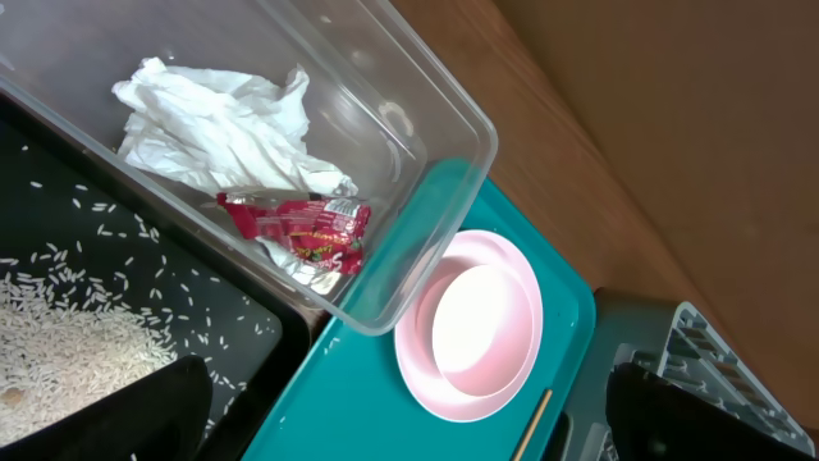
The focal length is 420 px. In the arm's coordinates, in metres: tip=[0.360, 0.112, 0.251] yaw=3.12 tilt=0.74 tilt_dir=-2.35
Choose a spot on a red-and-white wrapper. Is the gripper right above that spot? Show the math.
Red-and-white wrapper: at (297, 231)
Spot straight below the gripper: (230, 290)
Error right in the picture ≈ 0.036 m
Error up in the picture ≈ 0.045 m
Picture right, in the arm's axes = (cos(yaw), sin(yaw)) = (cos(3.12), sin(3.12)) = (-1.000, 0.022)
Picture up, in the arm's axes = (-sin(yaw), cos(yaw)) = (-0.022, -1.000)
Move = error right × picture right + error up × picture up = 0.036 × (-1.000, 0.022) + 0.045 × (-0.022, -1.000) = (-0.037, -0.044) m
New position = tip + move = (0.360, 0.112) + (-0.037, -0.044) = (0.323, 0.068) m
Length of the move = √((-0.037)² + (-0.044)²) = 0.057 m
Lined up (within 0.02 m)? 0.057 ≥ 0.02, so no
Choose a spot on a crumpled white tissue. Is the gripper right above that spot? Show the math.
Crumpled white tissue: at (230, 122)
Spot straight below the gripper: (230, 290)
Error right in the picture ≈ -0.010 m
Error up in the picture ≈ 0.115 m
Picture right, in the arm's axes = (cos(yaw), sin(yaw)) = (cos(3.12), sin(3.12)) = (-1.000, 0.022)
Picture up, in the arm's axes = (-sin(yaw), cos(yaw)) = (-0.022, -1.000)
Move = error right × picture right + error up × picture up = -0.010 × (-1.000, 0.022) + 0.115 × (-0.022, -1.000) = (0.007, -0.115) m
New position = tip + move = (0.360, 0.112) + (0.007, -0.115) = (0.367, -0.003) m
Length of the move = √(0.007² + (-0.115)²) = 0.115 m
Lined up (within 0.02 m)? 0.115 ≥ 0.02, so no
